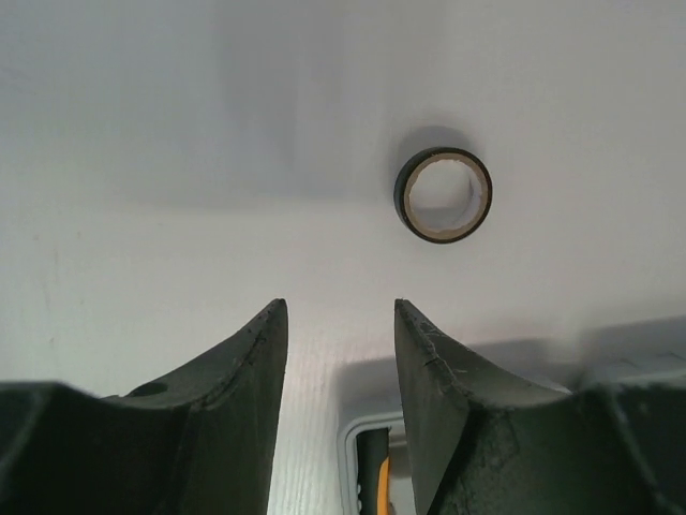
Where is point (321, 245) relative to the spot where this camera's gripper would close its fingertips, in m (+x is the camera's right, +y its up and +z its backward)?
(-0.009, 0.025, -0.045)

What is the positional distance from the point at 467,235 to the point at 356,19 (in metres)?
0.103

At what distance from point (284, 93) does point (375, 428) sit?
0.512 feet

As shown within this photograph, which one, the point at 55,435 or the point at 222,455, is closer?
the point at 55,435

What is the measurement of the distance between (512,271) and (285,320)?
0.405 ft

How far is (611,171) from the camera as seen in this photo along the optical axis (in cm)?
19.7

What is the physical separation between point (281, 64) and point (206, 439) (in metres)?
0.153

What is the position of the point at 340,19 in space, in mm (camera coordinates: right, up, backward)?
(-2, 97, -169)

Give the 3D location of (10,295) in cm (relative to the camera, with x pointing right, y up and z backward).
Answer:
(-15.3, -1.7, -18.7)

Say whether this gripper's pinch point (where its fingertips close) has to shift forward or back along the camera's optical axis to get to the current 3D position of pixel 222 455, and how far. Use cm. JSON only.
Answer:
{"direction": "back", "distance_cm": 7.9}

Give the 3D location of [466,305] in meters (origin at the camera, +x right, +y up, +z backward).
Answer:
(0.060, -0.024, -0.209)

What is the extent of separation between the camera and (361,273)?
199 mm

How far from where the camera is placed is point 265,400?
10.4cm

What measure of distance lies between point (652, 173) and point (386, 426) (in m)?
0.176

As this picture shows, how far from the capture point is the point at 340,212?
190 mm

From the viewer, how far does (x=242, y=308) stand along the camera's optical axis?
0.653ft

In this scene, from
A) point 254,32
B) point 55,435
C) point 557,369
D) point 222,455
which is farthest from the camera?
point 557,369

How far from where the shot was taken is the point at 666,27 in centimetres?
18.2

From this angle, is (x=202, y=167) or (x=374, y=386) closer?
(x=202, y=167)

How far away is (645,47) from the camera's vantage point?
183 mm

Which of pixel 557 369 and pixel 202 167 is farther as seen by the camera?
pixel 557 369

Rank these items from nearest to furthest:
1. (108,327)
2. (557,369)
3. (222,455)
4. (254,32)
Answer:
(222,455) < (254,32) < (108,327) < (557,369)

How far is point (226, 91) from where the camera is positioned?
172mm

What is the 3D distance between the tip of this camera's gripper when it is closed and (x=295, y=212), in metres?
0.059

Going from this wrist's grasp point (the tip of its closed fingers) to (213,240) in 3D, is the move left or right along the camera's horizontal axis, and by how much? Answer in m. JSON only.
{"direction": "left", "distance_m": 0.058}

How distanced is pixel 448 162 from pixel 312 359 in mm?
116

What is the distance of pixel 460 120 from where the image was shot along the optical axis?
18.4cm
